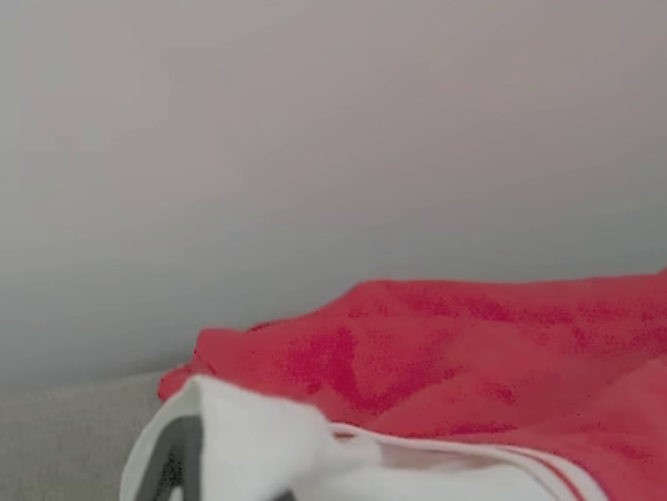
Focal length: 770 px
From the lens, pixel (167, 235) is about 40.3 centimetres away.
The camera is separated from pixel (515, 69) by 37.8 centimetres.
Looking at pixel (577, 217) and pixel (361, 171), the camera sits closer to pixel (361, 171).
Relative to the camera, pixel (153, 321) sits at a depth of 45.1 centimetres.
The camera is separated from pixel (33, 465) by 28.7 centimetres.
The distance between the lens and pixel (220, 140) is 36.6 centimetres.
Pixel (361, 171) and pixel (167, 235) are 10.6 centimetres apart.
